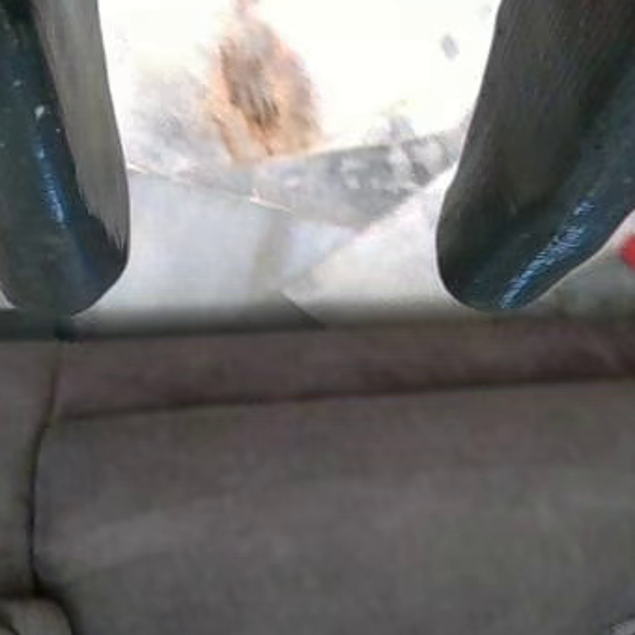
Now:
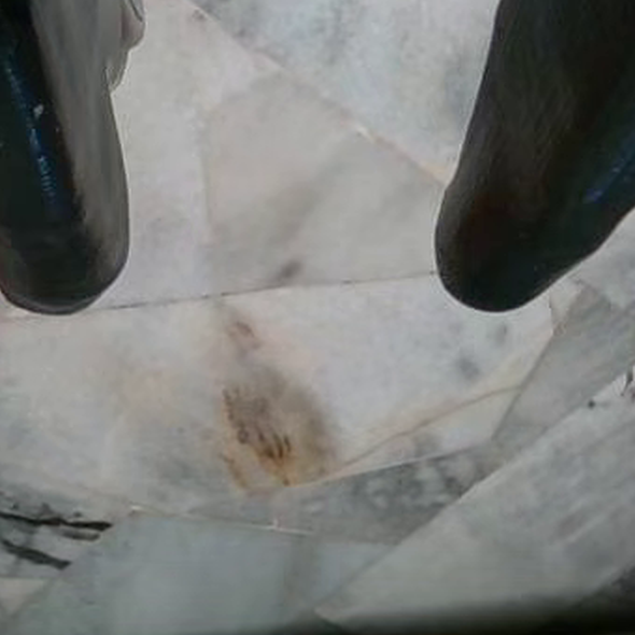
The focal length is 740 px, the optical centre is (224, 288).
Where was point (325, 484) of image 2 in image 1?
[305, 159]
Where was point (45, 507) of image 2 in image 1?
hidden
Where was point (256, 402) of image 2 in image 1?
[250, 62]
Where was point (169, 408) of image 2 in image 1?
[169, 60]
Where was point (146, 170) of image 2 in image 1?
out of view
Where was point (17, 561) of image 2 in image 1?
hidden
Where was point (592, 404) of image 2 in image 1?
hidden
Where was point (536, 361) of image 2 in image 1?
hidden
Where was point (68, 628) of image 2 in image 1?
hidden
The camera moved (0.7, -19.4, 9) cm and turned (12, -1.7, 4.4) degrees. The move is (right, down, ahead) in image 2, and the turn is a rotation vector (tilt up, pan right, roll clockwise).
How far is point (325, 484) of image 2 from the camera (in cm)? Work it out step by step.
In image 1: (305, 159)
Lens distortion: small
With the camera's turn undone = (305, 159) rotated by (-12, 1.7, -4.4) degrees = (322, 308)
Shift in y = 308 - 484 = -176 px
Pixels from centre = 308 - 288 = 20 px
Depth = (focal length * move down - pixels from centre * move ahead) / shift = (740 * (-19.4) - 20 * 9) / (-176) = (-14356 - 180) / (-176) = -14536 / (-176) = 82.6 cm
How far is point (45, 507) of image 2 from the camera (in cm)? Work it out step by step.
In image 1: hidden, so can't triangulate
Depth ~ 80.6 cm
